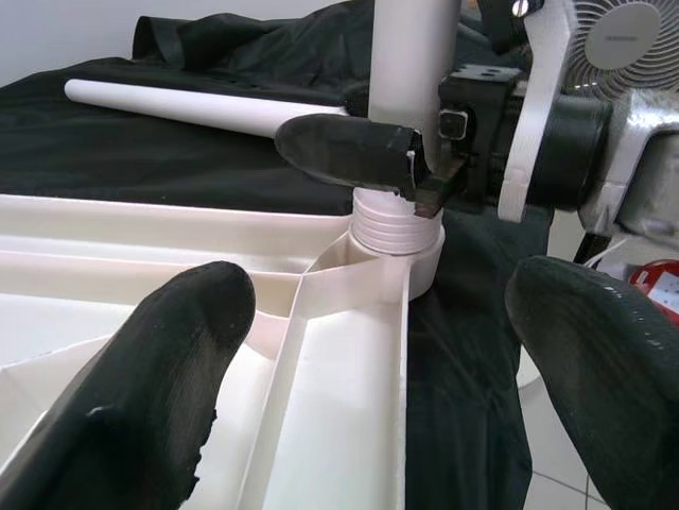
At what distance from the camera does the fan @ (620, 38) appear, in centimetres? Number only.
41
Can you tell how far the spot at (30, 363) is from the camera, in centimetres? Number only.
17
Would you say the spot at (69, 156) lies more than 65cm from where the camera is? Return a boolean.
False
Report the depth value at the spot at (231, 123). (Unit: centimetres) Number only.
40
